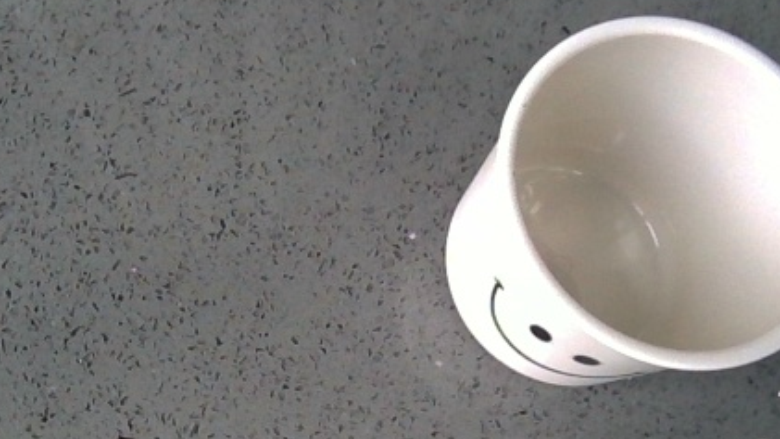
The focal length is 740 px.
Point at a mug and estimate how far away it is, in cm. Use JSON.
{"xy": [654, 219], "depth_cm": 26.7}
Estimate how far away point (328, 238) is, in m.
0.26
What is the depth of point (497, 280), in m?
0.20
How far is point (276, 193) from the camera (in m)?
0.26
